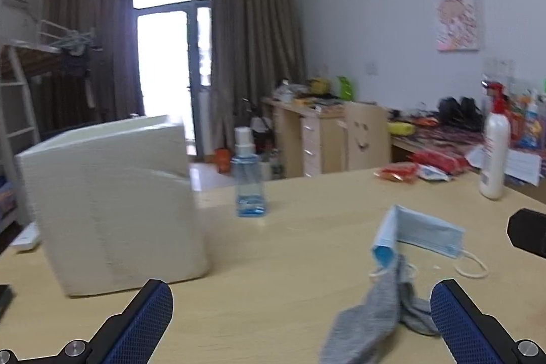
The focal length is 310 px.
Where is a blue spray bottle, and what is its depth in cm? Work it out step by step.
Pixel: (247, 176)
Edge pixels: (240, 126), (253, 217)
Span in the image = √((253 − 240)² + (217 − 126)²) = 92 px
Actual span ≈ 13.0 cm
Distance from the camera = focal length × actual span / span in the image = 310 × 13.0 / 92 = 43.8 cm
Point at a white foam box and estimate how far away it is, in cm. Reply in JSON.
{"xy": [113, 204], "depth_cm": 24.4}
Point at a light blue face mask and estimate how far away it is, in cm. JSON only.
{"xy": [417, 237], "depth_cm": 34.0}
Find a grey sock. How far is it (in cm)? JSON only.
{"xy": [367, 337], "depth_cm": 18.5}
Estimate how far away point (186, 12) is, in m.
3.073
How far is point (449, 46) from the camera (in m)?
1.293
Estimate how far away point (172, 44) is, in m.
3.170
